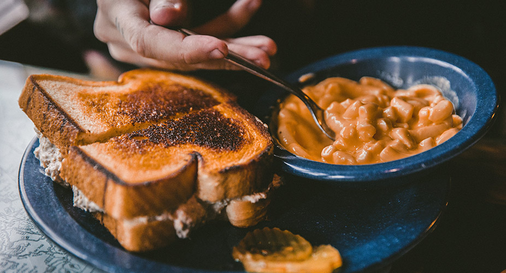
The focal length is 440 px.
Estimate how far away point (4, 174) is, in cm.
25.9
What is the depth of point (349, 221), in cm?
20.6
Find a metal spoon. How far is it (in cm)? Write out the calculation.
Position in the image: (279, 83)
Edge pixels: (178, 28), (335, 133)
Span in the image = sqrt((335 - 178)^2 + (133 - 28)^2) = 189 px
True span: about 10.5 cm
Depth = focal length * true span / span in the image = 440 * 10.5 / 189 = 24.4 cm
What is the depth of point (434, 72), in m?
0.264
